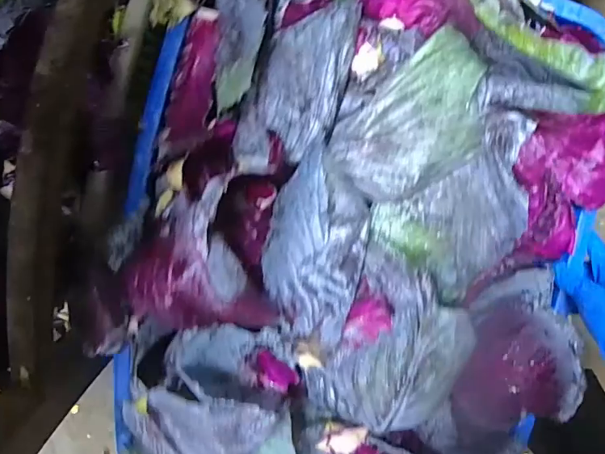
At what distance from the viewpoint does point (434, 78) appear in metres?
0.382

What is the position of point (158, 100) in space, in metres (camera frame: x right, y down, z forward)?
(-0.133, -0.107, 0.418)

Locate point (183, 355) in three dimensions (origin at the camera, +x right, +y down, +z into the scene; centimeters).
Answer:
(-9.5, 9.3, 36.6)

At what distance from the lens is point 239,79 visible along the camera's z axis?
0.361 m

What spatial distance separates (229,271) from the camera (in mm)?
364

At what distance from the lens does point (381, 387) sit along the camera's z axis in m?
0.373

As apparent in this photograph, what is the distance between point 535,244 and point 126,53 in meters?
0.423

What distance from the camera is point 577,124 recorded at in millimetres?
426

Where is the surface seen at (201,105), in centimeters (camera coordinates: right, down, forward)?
(-8.8, -9.7, 40.0)

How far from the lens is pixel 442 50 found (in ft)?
1.227

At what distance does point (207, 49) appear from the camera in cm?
40.5

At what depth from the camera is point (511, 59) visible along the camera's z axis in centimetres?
37.0

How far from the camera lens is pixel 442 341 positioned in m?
0.370
